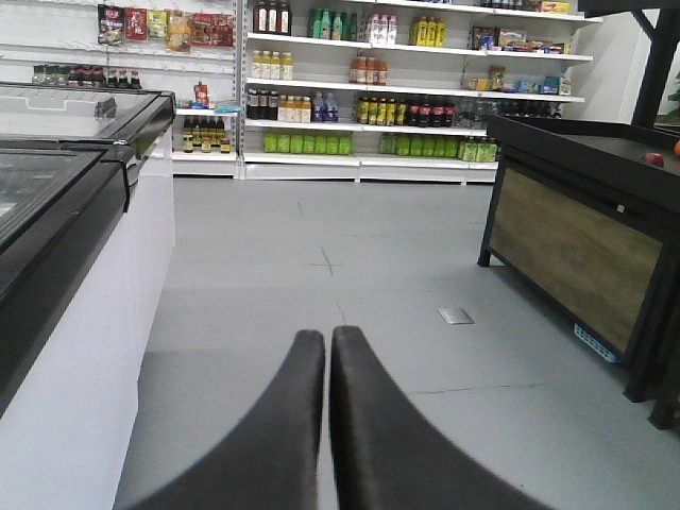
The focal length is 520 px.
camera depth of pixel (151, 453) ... 4 feet
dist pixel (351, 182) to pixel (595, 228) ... 8 feet
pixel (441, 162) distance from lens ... 14 feet
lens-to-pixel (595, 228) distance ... 6 feet
